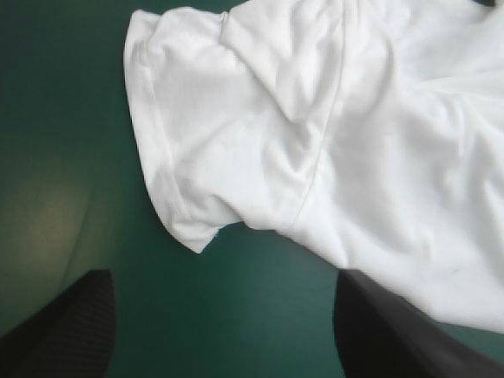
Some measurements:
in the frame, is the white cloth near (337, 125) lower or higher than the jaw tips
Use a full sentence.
The white cloth near (337, 125) is higher in the frame.
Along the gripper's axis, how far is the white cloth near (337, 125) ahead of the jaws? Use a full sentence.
Looking down the gripper's axis, the fingertips are behind the white cloth by 0.192 m.
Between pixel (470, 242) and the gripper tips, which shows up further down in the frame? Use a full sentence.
The gripper tips are further down in the frame.
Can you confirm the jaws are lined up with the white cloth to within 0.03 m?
Nope.
